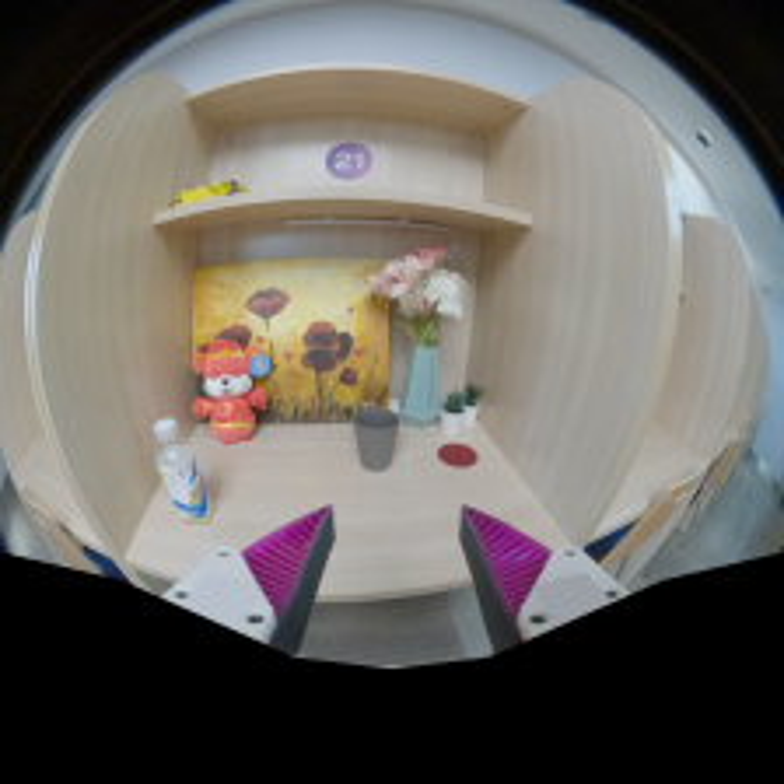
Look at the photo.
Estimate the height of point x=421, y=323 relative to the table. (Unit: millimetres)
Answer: 260 millimeters.
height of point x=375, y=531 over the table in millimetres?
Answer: 0 millimeters.
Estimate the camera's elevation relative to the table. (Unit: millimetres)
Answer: 377 millimeters.
